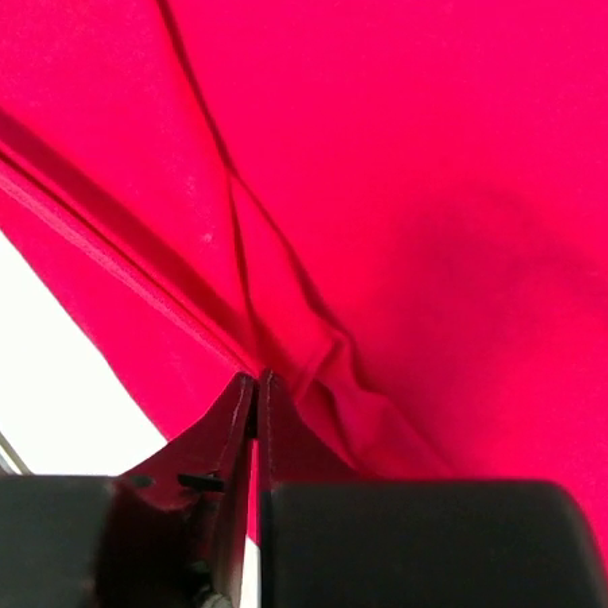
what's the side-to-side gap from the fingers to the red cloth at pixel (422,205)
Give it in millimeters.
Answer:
Right by 49 mm.
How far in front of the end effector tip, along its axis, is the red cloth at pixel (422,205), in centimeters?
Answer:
Around 4.7 cm.
